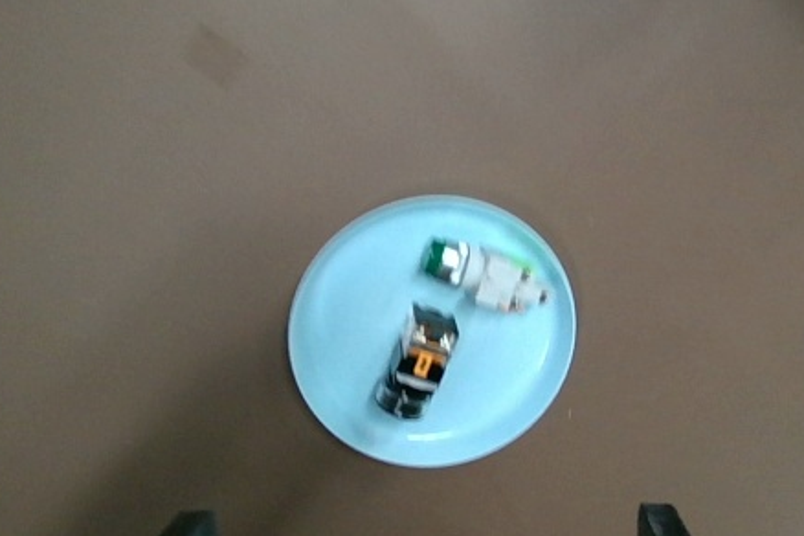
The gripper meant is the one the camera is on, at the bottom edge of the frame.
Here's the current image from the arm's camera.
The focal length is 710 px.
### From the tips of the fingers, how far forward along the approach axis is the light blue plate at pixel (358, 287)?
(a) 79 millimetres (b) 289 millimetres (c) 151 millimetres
(b)

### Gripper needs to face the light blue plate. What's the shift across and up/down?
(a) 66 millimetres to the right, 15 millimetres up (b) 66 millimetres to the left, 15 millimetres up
(b)

